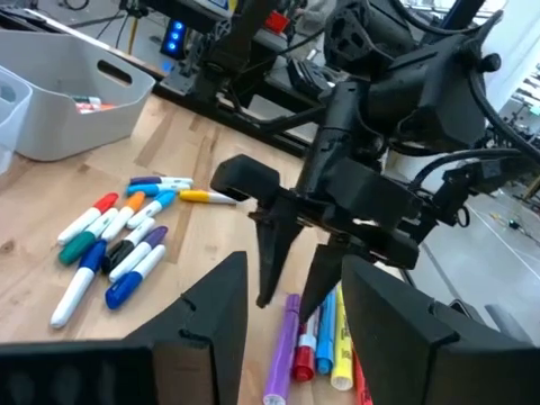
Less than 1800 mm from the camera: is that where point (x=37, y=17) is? yes
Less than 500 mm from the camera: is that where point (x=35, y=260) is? yes
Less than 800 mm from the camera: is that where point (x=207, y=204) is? yes
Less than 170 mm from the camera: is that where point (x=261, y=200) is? no
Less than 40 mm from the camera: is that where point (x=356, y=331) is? no
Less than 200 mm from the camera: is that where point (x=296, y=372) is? no
